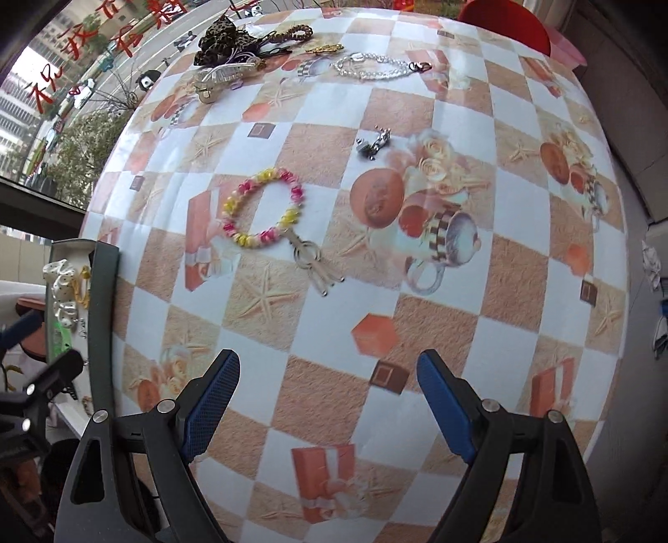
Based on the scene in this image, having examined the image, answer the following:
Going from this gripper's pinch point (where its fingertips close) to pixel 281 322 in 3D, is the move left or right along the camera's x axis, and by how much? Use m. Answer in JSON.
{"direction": "left", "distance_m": 0.036}

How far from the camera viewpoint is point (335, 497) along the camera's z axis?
165 millimetres

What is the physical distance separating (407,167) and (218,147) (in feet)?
0.618

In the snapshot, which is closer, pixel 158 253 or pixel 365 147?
pixel 365 147

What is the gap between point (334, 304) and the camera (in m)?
0.185

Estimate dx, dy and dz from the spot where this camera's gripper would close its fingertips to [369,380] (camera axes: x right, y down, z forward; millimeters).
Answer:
(29, 31, 45)

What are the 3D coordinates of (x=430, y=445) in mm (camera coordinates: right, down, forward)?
(80, 123, 159)

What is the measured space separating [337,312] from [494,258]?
12.9 centimetres

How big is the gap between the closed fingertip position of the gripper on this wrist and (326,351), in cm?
5.4

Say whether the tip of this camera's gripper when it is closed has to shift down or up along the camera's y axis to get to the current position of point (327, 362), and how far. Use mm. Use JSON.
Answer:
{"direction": "down", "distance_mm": 19}

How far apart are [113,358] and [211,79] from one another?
0.362 meters

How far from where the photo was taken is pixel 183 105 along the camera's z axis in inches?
9.67

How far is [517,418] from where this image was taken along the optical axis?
6.2 cm

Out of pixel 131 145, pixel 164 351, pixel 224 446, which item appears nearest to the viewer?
pixel 224 446

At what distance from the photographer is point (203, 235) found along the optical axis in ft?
0.694

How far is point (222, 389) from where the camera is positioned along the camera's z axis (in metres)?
0.091

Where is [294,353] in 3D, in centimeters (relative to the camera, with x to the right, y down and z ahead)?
(-2.4, 5.0, 18.5)

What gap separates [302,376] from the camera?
0.183 meters

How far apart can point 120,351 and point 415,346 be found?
12.10 inches

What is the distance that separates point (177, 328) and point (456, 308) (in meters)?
0.235

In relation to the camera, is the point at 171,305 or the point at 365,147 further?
the point at 171,305

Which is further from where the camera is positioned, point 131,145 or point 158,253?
point 131,145

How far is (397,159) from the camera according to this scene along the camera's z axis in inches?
7.43

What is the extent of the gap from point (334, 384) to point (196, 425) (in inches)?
4.89

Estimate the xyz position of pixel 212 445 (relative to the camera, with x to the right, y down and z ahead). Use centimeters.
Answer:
(-10.7, 15.0, 18.9)

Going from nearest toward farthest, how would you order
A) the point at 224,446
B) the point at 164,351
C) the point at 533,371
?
1. the point at 533,371
2. the point at 224,446
3. the point at 164,351

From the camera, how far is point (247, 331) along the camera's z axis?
19.4 centimetres
